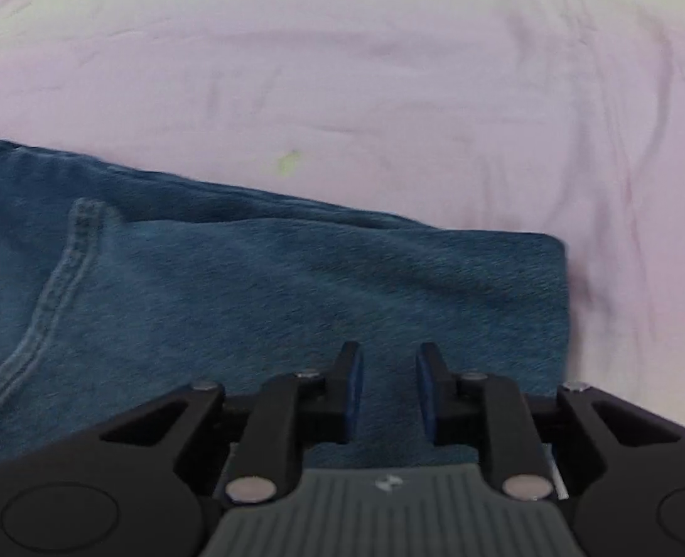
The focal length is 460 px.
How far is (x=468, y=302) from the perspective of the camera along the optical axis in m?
0.18

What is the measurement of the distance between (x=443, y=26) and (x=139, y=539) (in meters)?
0.37

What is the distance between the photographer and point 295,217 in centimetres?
24.2

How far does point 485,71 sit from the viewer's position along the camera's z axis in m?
0.29

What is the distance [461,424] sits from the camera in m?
0.09

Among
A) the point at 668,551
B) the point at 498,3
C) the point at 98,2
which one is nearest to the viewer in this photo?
the point at 668,551

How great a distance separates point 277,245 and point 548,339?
5.17 inches

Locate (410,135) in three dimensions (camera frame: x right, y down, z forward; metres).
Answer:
(0.042, -0.089, 0.282)

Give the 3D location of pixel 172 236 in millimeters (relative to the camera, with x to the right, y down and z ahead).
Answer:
(-92, -22, 245)

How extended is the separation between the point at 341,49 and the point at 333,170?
4.70 inches

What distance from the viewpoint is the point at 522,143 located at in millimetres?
263

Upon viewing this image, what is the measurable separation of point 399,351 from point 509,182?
13.6cm

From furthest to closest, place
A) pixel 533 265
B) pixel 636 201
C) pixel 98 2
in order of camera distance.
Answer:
pixel 98 2 → pixel 636 201 → pixel 533 265

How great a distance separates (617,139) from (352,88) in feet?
0.59

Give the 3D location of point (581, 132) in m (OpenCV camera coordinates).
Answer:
(0.148, -0.090, 0.256)

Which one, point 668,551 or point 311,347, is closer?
point 668,551

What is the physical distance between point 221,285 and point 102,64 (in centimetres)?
32.7

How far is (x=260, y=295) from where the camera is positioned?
21.8 centimetres

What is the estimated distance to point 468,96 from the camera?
0.29 meters

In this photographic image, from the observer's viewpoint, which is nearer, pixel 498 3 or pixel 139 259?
pixel 139 259

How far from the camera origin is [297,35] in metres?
0.35

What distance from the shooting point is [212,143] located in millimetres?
308
